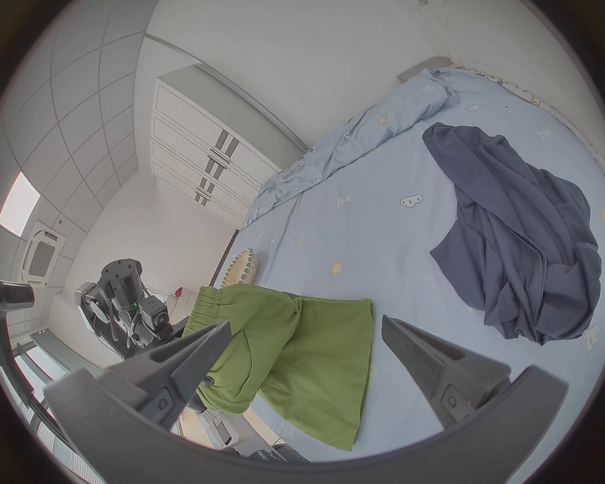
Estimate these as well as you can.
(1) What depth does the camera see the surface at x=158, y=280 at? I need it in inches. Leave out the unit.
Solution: 102.5
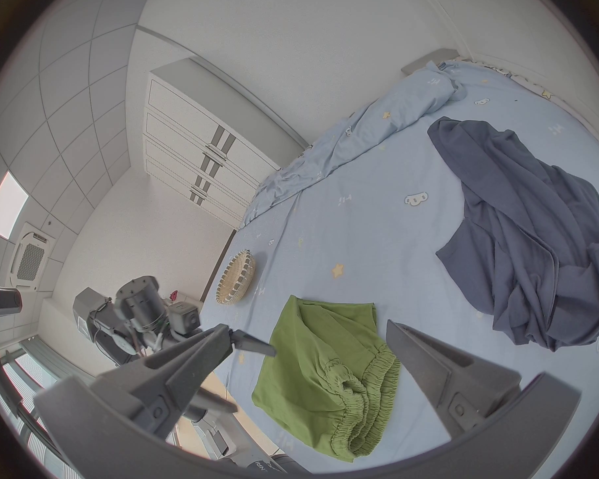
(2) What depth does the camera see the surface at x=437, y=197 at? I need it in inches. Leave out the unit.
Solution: 11.0
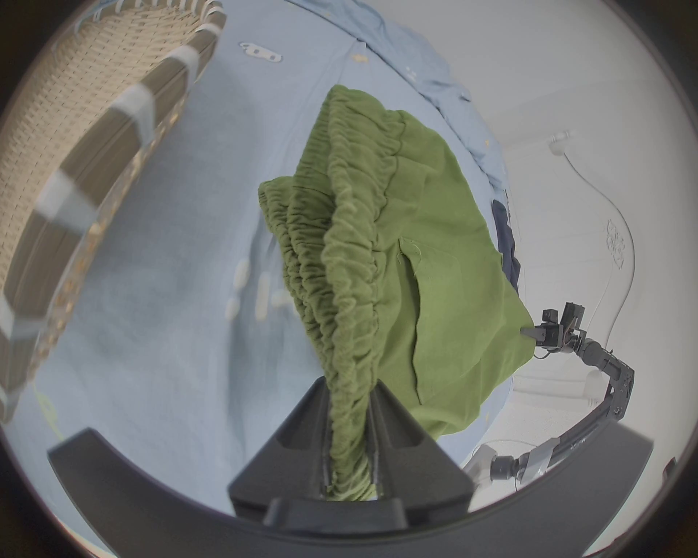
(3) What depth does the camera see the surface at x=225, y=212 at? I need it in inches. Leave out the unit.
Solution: 3.7
